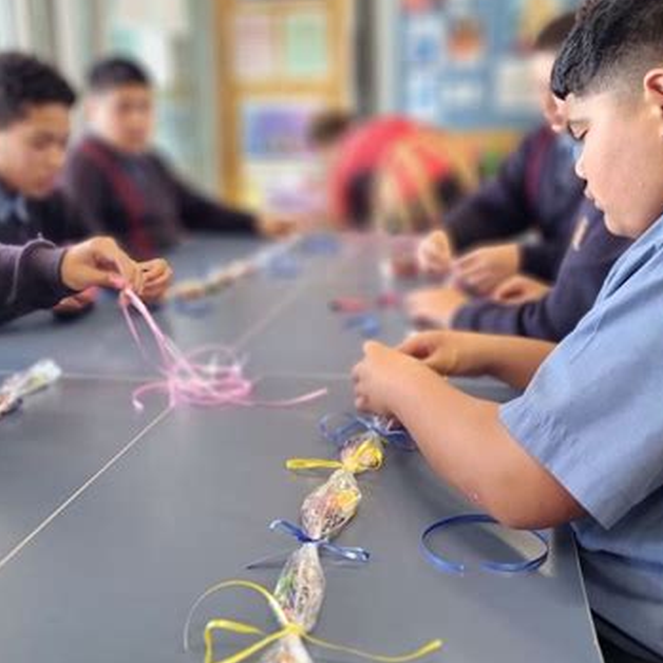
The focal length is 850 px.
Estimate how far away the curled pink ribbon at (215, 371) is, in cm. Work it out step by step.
Edges: (120, 295), (323, 396)
Real span ~ 32.6 cm
Span in pixels = sqrt((323 - 120)**2 + (396 - 295)**2) = 227 px
Distance = focal length * real span / span in pixels = 850 * 32.6 / 227 = 122.1 cm
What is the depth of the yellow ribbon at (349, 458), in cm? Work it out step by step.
Edges: (287, 469), (381, 441)
Real span ~ 10.7 cm
Span in pixels = sqrt((381 - 287)**2 + (469 - 441)**2) = 98 px
Distance = focal length * real span / span in pixels = 850 * 10.7 / 98 = 92.8 cm
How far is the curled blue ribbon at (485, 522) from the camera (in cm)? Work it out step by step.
Edges: (421, 542), (549, 543)
Real span ~ 10.9 cm
Span in pixels = sqrt((549 - 421)**2 + (543 - 542)**2) = 128 px
Distance = focal length * real span / span in pixels = 850 * 10.9 / 128 = 72.4 cm
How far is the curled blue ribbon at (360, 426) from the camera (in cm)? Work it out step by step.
Edges: (320, 431), (406, 431)
Real span ~ 10.2 cm
Span in pixels = 406 - 320 = 86 px
Distance = focal length * real span / span in pixels = 850 * 10.2 / 86 = 100.8 cm
